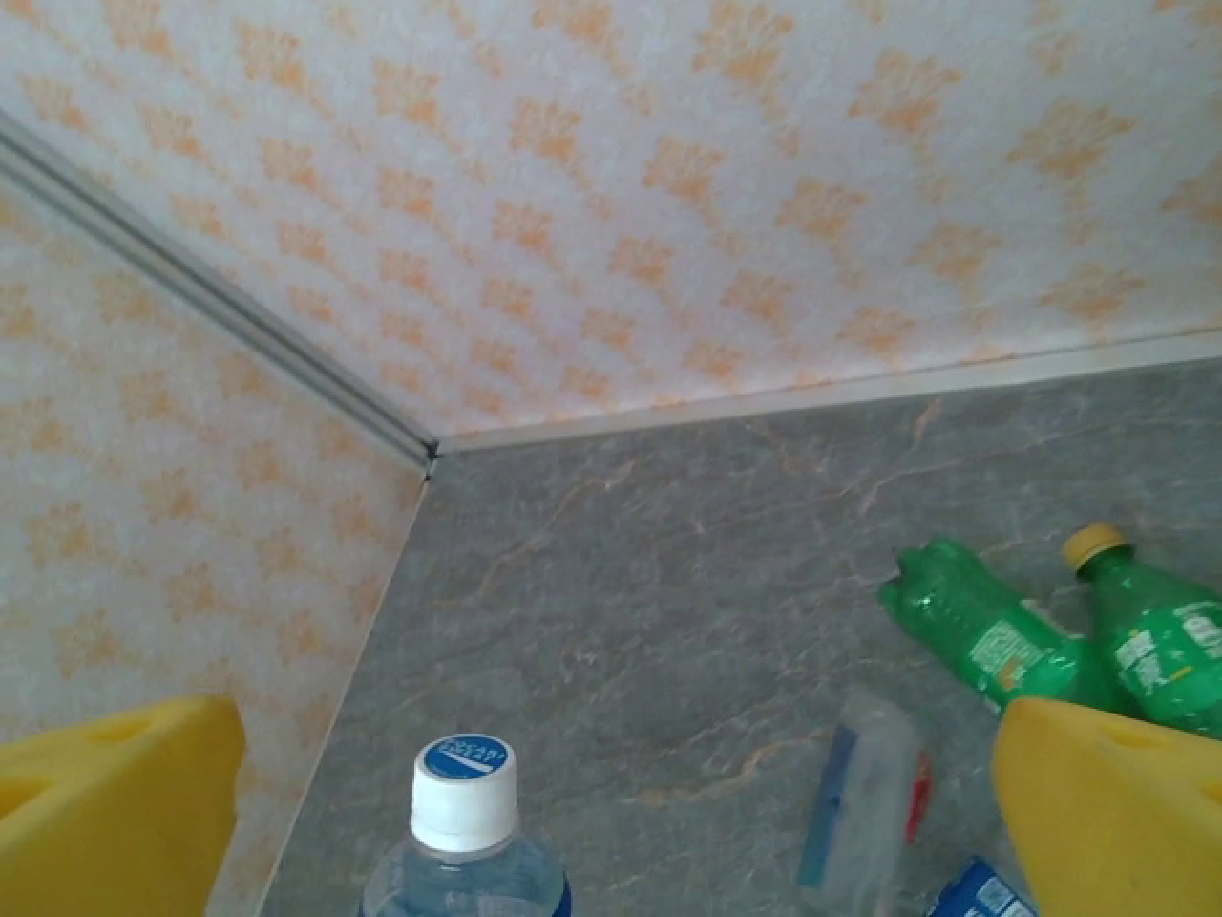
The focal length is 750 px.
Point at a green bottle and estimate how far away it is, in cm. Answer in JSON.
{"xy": [995, 639], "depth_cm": 39.1}
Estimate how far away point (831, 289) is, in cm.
54.8
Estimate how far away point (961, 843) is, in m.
0.404
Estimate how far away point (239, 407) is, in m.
0.761
